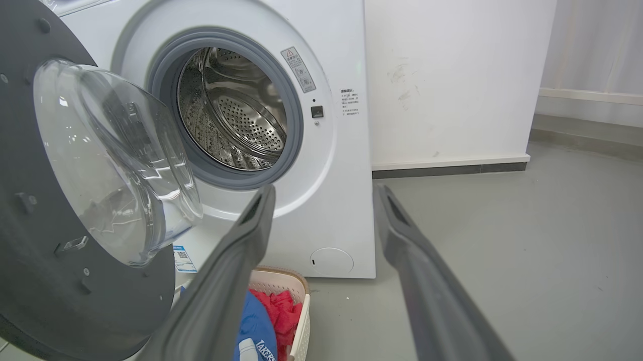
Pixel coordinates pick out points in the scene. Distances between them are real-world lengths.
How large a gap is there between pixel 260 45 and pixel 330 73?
0.447ft

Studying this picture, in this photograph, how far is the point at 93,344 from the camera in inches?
8.36

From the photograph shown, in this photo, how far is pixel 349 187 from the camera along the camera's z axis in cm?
52.6

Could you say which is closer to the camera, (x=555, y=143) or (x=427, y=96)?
(x=427, y=96)

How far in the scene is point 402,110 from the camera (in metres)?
1.010

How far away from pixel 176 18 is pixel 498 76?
1.036m

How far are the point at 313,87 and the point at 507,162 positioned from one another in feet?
3.304

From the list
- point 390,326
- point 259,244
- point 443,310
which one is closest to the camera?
point 443,310

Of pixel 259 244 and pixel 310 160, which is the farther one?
pixel 310 160

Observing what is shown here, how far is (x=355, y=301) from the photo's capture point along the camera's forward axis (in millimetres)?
645

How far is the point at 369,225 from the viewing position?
570mm

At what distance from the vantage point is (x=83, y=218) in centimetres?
22.5

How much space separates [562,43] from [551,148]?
0.542 meters

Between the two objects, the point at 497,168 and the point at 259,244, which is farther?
the point at 497,168

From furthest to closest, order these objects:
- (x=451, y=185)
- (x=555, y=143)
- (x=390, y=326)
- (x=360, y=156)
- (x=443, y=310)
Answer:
(x=555, y=143) > (x=451, y=185) > (x=390, y=326) > (x=360, y=156) > (x=443, y=310)

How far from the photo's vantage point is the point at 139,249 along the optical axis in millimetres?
284

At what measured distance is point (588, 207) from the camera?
0.798 metres

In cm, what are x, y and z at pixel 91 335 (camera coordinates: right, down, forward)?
(-20.2, 14.1, 21.0)

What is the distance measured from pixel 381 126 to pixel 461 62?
367 millimetres

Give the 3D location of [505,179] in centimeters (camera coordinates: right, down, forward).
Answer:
(78.5, 0.3, 102.3)

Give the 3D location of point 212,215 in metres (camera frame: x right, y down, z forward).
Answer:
(-0.270, 0.095, 0.626)

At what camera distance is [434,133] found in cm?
103.4

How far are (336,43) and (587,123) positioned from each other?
1589 mm
